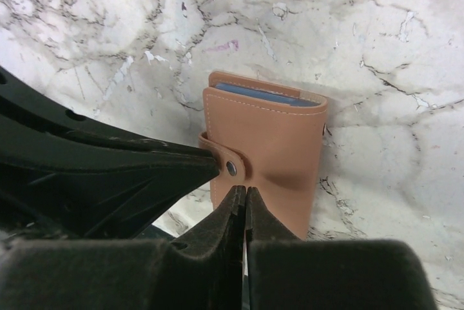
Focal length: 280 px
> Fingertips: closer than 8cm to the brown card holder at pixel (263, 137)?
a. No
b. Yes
b
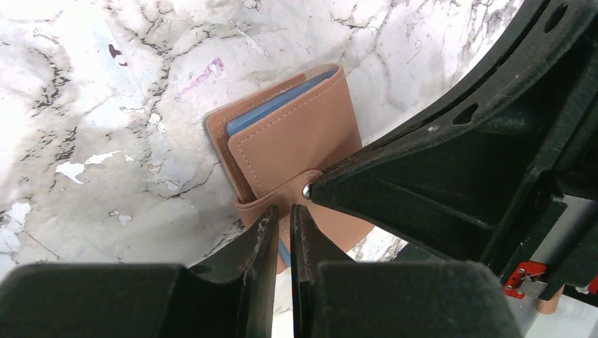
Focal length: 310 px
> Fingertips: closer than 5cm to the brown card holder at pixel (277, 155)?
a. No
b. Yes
b
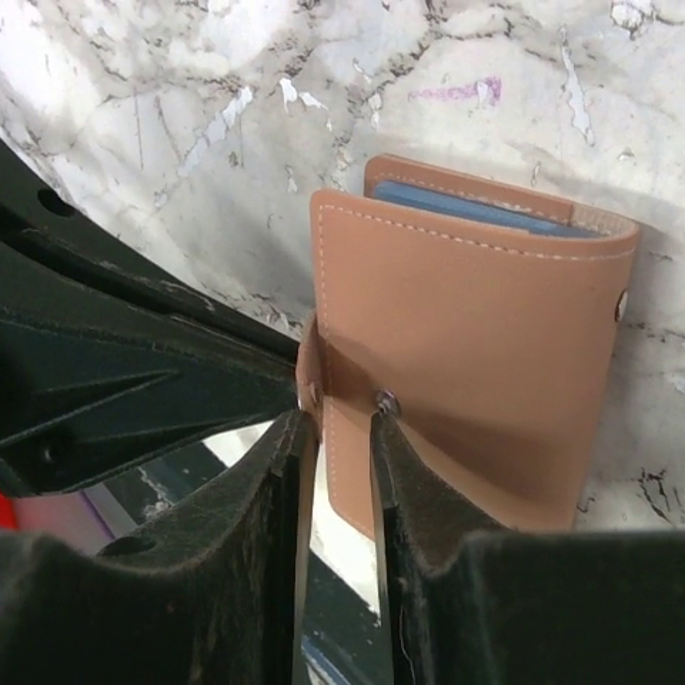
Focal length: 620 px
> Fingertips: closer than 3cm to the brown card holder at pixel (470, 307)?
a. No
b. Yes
a
